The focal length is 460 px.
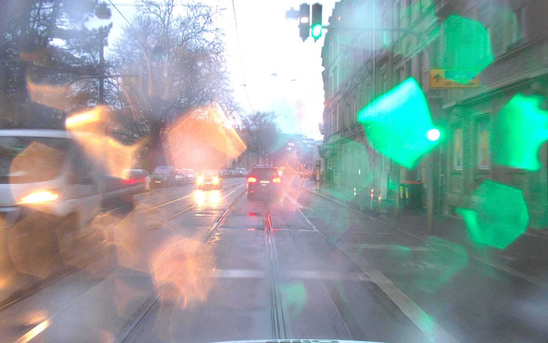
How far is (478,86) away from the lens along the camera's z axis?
39.6ft

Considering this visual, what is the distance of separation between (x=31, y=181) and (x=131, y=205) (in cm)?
391

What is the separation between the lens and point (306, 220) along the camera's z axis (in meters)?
14.6

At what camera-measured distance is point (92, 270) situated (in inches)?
265

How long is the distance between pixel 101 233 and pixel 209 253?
7.97 ft

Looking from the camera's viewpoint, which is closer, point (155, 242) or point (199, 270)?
point (199, 270)

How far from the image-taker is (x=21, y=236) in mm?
7216

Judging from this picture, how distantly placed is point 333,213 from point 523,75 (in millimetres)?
8067

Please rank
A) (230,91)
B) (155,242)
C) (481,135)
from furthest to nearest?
(230,91)
(481,135)
(155,242)

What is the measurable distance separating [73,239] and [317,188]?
31.3 meters

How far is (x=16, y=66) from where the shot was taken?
34.1 metres

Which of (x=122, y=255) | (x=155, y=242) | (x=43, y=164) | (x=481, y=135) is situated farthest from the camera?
(x=481, y=135)

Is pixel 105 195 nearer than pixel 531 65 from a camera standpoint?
Yes

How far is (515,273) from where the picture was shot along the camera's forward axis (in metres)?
7.19

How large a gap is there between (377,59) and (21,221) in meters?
9.13

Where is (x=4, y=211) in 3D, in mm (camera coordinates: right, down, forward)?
(-4264, 631, 7169)

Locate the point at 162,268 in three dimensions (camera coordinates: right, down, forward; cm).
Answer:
(-179, 146, 710)

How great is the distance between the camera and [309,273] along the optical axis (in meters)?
7.03

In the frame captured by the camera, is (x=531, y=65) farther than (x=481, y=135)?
No

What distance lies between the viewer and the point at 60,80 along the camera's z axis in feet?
115

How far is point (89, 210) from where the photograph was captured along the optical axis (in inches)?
329

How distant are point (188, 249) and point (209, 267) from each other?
6.12 feet

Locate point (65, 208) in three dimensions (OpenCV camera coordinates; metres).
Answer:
(-3.52, 0.62, 7.59)
